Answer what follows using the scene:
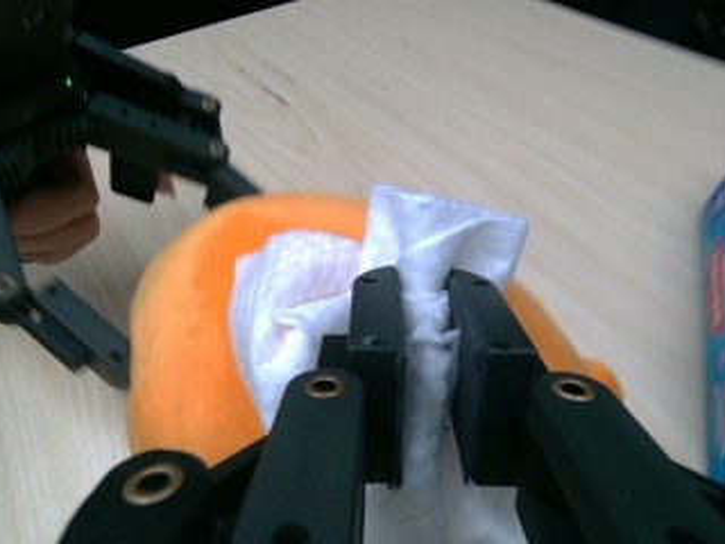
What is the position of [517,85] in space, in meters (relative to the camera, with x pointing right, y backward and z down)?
(0.130, -0.410, -0.157)

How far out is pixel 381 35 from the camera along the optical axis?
0.487 m

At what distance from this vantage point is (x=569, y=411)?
0.062m

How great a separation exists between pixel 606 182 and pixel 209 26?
1.404 feet

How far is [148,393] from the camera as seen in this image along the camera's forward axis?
0.119 m

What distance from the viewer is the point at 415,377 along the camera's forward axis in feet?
0.283

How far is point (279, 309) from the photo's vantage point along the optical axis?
107 mm

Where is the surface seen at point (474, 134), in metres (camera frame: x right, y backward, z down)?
(0.083, -0.362, -0.101)

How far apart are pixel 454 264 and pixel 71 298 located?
0.376 ft

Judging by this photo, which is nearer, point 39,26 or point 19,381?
point 39,26

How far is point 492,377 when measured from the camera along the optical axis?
2.82 inches

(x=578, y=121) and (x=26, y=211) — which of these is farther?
(x=578, y=121)

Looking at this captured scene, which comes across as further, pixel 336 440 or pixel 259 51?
pixel 259 51

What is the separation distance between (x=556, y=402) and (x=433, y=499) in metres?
0.032

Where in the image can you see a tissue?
[390,266]

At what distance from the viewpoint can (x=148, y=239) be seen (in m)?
0.301

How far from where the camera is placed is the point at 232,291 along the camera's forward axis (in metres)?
0.131

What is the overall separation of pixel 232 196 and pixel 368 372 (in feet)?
0.432
